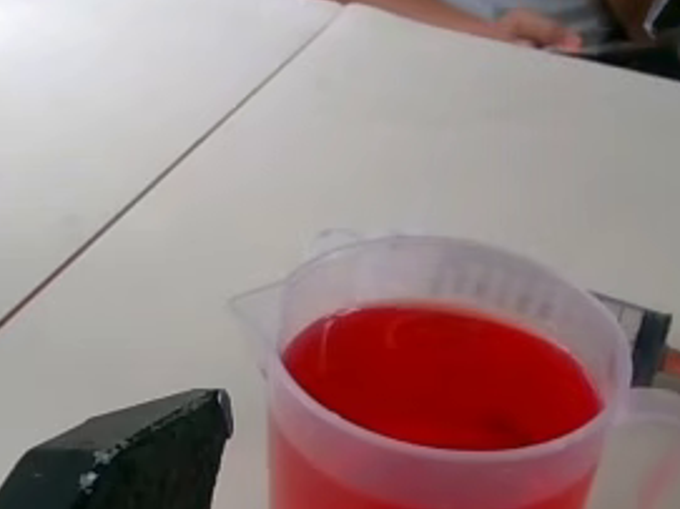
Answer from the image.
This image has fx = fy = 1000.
Operator: Relative to the camera, is point x=51, y=354 nearer than point x=309, y=284?
Robot: No.
Operator: From where the camera is, is point x=23, y=354 the more distant one compared to point x=184, y=186?
Robot: No.
Operator: Point x=282, y=462 and point x=485, y=272: which is further from the camera? Tell me briefly.
Robot: Point x=485, y=272.
